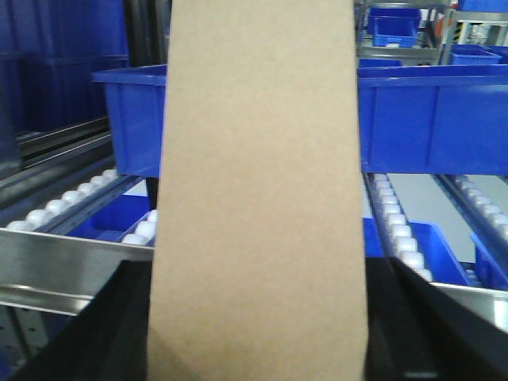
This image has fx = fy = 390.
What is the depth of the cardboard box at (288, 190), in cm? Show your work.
True size ≈ 4.6 cm
Opposite edges: (159, 190), (361, 190)
Size in pixels = 361 - 159 = 202 px
Distance from the camera = focal length · true size / size in pixels = 390 · 4.6 / 202 = 8.9 cm
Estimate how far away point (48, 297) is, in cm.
45.4
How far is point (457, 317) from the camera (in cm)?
8.9
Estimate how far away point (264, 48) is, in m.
0.10
